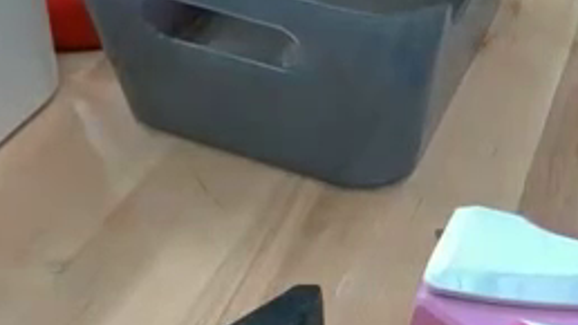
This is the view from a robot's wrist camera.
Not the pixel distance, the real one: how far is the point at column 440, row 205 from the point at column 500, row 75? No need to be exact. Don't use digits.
nine centimetres

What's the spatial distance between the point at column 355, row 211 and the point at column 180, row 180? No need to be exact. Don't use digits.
seven centimetres

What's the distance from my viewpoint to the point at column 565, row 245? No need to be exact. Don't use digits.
twenty-one centimetres

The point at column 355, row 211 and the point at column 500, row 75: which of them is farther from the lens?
the point at column 500, row 75

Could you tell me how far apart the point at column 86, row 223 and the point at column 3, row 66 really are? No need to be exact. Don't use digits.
seven centimetres

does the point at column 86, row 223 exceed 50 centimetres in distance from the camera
no

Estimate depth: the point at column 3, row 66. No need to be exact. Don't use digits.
twenty-nine centimetres

